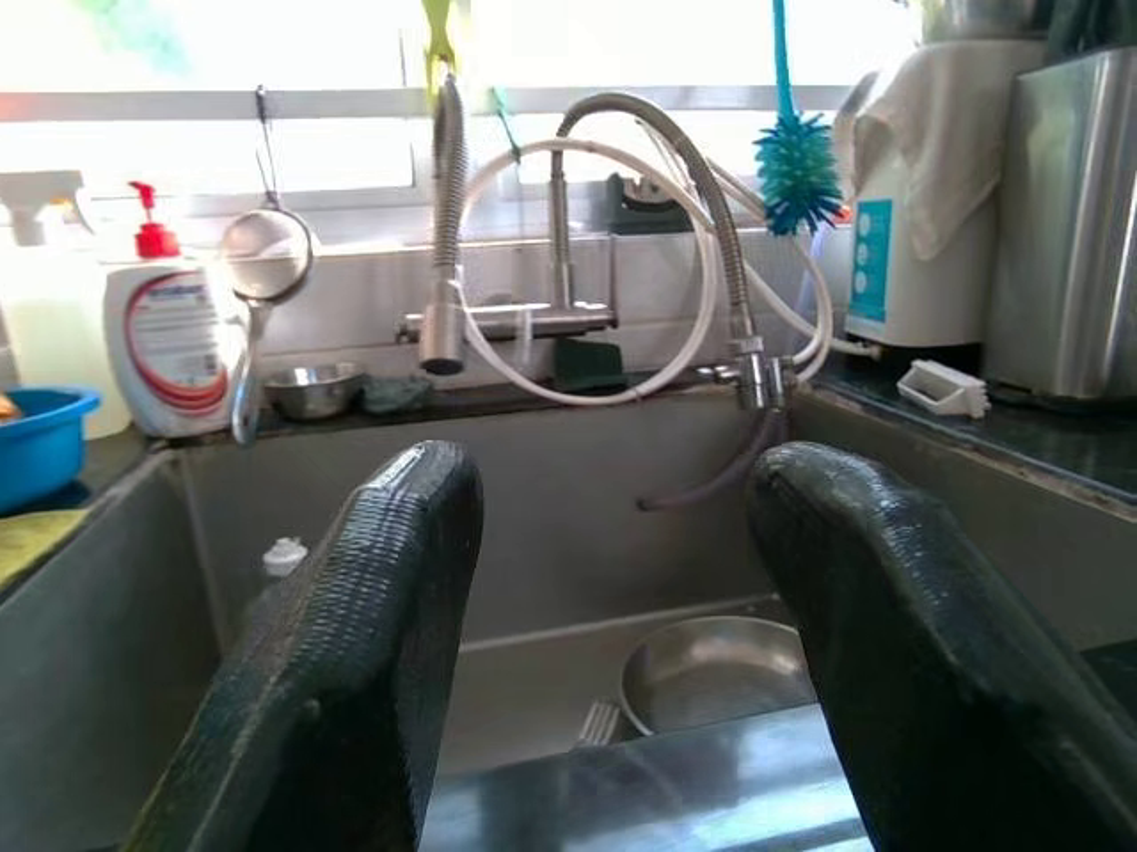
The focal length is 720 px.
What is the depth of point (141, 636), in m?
0.440
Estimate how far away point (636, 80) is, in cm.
63.7
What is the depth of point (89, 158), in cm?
53.9
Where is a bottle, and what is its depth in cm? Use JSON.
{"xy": [171, 318], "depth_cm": 51.8}
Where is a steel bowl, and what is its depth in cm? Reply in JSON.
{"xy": [322, 391], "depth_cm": 56.0}
